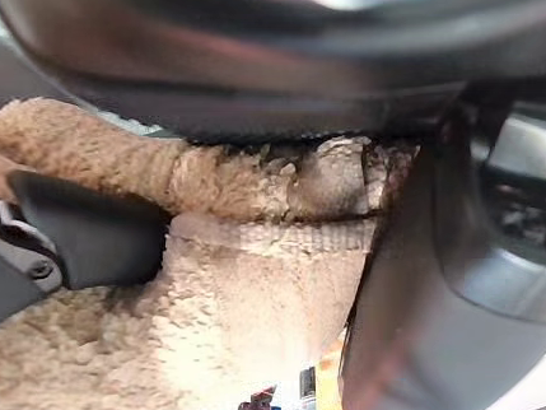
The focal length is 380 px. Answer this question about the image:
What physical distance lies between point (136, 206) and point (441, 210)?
0.210ft

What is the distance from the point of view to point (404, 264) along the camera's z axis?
0.221 feet

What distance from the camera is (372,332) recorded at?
8.3cm

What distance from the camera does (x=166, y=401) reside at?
0.290 feet

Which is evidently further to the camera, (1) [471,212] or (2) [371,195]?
(2) [371,195]

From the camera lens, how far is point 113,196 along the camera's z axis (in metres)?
0.10

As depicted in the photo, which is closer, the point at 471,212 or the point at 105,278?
the point at 471,212

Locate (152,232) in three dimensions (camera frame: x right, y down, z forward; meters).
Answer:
(-0.026, 0.006, 0.090)

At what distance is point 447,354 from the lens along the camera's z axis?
0.217 feet

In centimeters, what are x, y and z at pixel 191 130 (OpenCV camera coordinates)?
(-1.5, -1.4, 7.9)

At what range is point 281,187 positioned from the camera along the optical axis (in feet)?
0.26

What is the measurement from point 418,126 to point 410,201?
14 mm

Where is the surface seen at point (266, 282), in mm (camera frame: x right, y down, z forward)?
(-1, 16, 81)

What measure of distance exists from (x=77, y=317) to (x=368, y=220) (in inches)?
2.63

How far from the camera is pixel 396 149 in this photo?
0.08 metres

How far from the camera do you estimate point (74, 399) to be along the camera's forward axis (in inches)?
3.55

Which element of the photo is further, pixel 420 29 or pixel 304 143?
pixel 304 143

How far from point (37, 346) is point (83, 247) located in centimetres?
2.6

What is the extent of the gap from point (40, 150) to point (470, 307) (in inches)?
4.13

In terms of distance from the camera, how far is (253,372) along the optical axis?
90 millimetres

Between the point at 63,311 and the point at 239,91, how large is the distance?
0.06 m
